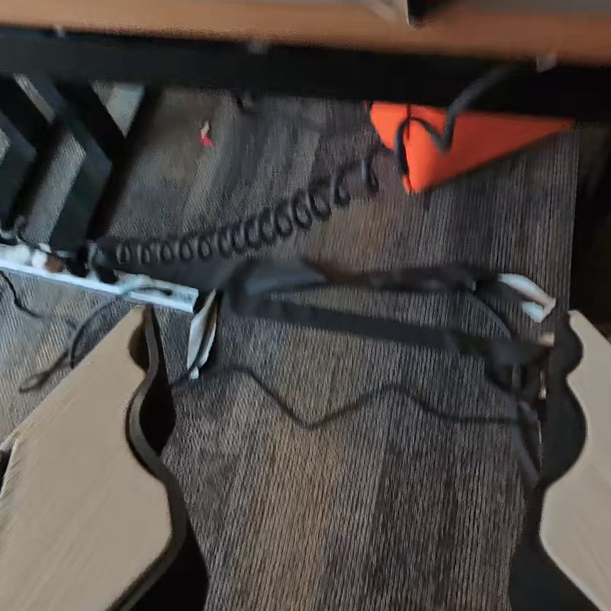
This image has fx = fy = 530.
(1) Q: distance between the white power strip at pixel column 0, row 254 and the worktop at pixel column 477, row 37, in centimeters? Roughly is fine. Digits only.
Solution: 106
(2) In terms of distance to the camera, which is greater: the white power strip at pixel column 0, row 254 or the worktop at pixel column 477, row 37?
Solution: white power strip
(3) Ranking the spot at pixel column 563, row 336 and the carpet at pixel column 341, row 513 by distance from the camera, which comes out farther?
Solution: carpet at pixel column 341, row 513
